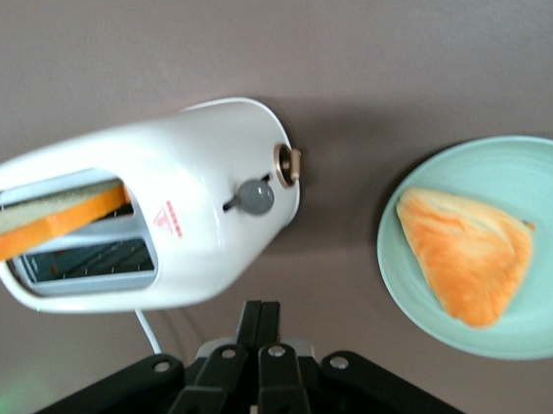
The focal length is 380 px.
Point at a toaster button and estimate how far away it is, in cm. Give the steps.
Location: (255, 195)
Opposite edges: (248, 181), (248, 213)
Apparent size = 213 - 181 = 32 px
Physical size ≈ 2.0 cm
Distance = focal length × physical size / apparent size = 380 × 2.0 / 32 = 23.8 cm
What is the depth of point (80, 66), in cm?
41.7
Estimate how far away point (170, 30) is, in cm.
37.0
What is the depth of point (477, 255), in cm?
29.1
